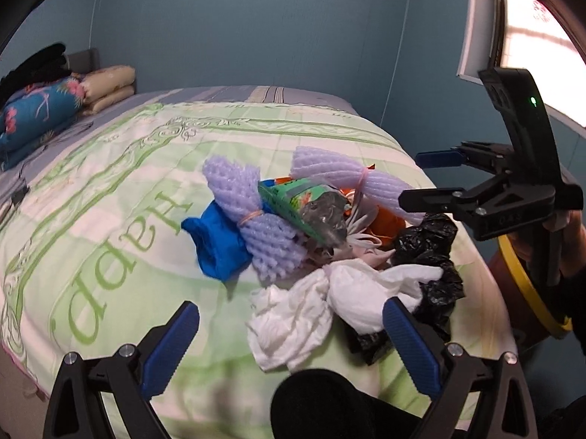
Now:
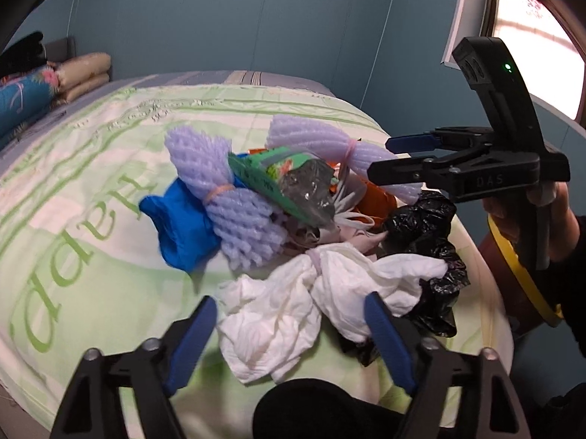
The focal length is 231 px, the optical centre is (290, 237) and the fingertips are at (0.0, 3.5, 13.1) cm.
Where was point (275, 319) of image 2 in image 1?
[292, 318]
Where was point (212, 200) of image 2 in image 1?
[245, 223]
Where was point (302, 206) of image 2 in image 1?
[320, 228]
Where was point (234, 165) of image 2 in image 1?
[262, 192]
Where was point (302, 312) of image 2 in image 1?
[314, 314]
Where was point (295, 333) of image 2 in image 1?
[307, 331]
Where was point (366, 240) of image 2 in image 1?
[375, 258]
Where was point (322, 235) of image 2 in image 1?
[336, 253]
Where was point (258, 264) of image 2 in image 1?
[283, 276]
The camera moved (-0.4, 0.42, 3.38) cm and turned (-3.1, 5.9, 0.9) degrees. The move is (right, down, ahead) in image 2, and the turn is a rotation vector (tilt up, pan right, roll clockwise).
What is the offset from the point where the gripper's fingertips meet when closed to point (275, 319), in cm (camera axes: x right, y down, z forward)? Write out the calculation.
Match in image 1: (292, 318)
Lens distortion: too large to triangulate
Depth ≈ 11.5 cm
Right of the camera = (x − centre x) × depth ÷ focal length = (275 − 290) × 11.5 ÷ 231 = -0.7 cm
Down from the camera = (y − centre y) × depth ÷ focal length = (319 − 237) × 11.5 ÷ 231 = 4.1 cm
Offset = (right, down, depth) − fingertips = (-0.7, 4.1, 11.5) − (0.0, 3.5, 13.1) = (-0.7, 0.6, -1.6) cm
Between the fingers? yes
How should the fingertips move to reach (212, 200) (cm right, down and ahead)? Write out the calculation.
Match in image 1: (245, 223)
Lens distortion: too large to triangulate
Depth ≈ 14.6 cm
Right of the camera ≈ -5.2 cm
Down from the camera ≈ -2.5 cm
Offset = (right, down, depth) − fingertips = (-5.2, -2.5, 14.6) − (0.0, 3.5, 13.1) = (-5.2, -6.0, 1.5) cm
Between the fingers? no
